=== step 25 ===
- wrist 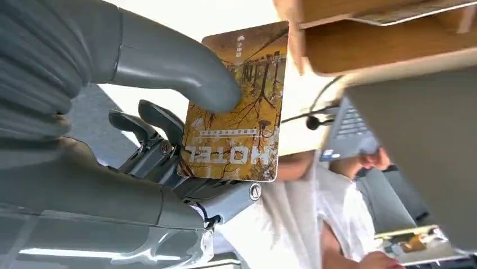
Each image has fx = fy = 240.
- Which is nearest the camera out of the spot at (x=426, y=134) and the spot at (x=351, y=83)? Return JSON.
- {"value": "spot at (x=426, y=134)"}
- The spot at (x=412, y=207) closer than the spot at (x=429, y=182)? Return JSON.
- {"value": false}
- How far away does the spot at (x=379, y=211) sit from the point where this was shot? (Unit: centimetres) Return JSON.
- {"value_cm": 230}
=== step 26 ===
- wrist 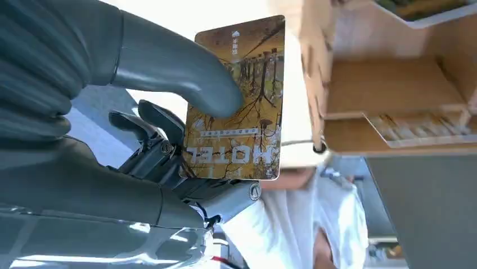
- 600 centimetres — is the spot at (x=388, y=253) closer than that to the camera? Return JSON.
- {"value": true}
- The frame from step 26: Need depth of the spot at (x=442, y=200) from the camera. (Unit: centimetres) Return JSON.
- {"value_cm": 30}
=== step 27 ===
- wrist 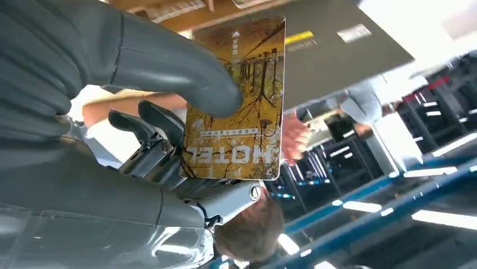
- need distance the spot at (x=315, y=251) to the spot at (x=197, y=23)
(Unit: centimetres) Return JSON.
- {"value_cm": 364}
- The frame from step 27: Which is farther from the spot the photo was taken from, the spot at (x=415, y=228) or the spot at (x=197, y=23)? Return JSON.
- {"value": "spot at (x=415, y=228)"}
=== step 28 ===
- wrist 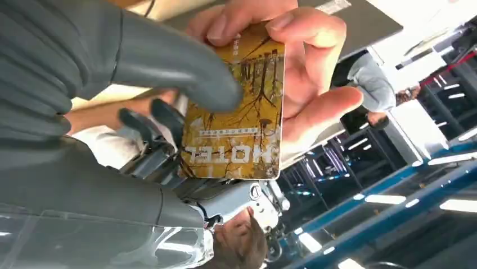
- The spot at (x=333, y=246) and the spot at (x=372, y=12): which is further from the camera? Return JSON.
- {"value": "spot at (x=333, y=246)"}
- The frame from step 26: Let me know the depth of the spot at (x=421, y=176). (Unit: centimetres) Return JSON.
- {"value_cm": 33}
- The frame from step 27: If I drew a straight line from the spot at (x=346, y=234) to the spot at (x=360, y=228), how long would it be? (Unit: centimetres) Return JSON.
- {"value_cm": 22}
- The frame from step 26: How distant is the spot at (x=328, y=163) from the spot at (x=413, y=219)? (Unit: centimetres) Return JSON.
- {"value_cm": 28}
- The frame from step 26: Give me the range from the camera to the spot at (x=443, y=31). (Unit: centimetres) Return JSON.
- {"value_cm": 19}
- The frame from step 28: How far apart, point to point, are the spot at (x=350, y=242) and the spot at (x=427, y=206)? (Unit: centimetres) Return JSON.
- {"value_cm": 118}
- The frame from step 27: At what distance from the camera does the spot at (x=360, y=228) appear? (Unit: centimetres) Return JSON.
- {"value_cm": 339}
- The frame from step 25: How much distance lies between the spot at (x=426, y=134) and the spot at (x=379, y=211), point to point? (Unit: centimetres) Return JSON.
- {"value_cm": 242}
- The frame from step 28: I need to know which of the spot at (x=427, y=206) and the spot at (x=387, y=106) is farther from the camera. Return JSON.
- {"value": "spot at (x=427, y=206)"}
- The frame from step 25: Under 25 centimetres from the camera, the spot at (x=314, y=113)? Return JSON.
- {"value": false}
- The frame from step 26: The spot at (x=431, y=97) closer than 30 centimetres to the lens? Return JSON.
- {"value": true}
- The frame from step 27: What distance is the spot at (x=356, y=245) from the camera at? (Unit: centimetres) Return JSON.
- {"value_cm": 336}
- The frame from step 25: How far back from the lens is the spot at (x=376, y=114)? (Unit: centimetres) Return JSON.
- {"value_cm": 32}
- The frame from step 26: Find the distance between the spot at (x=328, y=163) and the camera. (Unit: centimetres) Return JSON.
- {"value_cm": 57}
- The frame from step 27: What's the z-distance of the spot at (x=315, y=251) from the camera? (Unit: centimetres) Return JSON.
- {"value_cm": 330}
